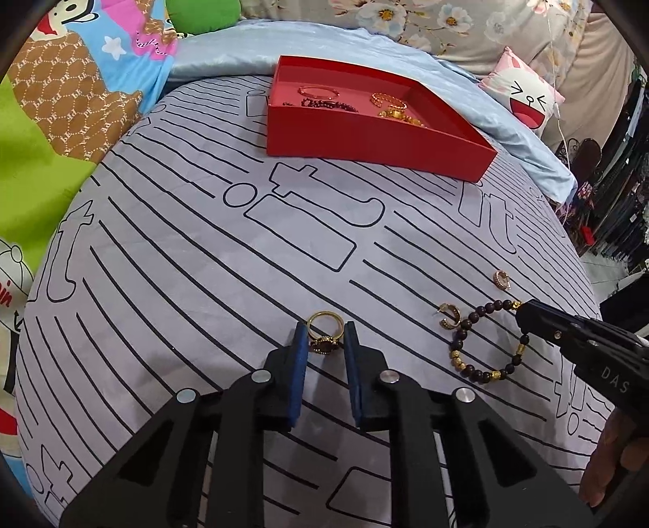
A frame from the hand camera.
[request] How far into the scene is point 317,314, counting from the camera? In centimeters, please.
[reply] 13.7 cm
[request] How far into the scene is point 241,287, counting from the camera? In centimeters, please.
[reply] 13.6 cm
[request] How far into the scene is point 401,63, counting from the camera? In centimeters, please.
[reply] 48.7 cm
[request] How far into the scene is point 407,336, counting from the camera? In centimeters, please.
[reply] 13.9 cm
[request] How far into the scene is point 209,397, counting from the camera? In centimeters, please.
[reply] 7.0 cm
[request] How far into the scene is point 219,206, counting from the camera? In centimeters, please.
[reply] 16.3 cm
